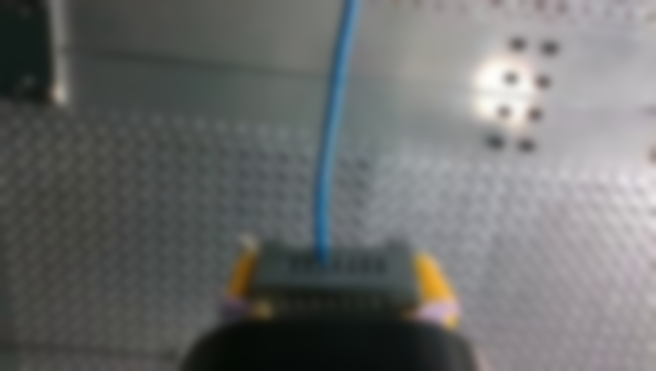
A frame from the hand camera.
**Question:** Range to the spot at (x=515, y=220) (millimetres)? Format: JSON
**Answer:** {"estimate_mm": 479}

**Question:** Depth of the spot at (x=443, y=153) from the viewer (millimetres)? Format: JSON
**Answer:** {"estimate_mm": 455}

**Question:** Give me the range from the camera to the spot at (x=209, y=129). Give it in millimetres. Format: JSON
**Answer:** {"estimate_mm": 445}

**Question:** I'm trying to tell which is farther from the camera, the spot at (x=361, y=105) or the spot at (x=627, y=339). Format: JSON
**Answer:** {"estimate": "spot at (x=627, y=339)"}

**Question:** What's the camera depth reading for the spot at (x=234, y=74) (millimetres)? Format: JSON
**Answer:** {"estimate_mm": 430}

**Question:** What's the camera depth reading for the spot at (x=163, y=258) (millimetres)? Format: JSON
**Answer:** {"estimate_mm": 487}

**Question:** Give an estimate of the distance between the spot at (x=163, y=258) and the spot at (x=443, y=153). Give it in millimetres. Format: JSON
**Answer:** {"estimate_mm": 306}

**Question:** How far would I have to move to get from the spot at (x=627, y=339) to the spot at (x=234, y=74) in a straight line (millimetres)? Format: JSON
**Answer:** {"estimate_mm": 511}

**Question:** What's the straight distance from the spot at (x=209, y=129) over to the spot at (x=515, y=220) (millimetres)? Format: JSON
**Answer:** {"estimate_mm": 320}

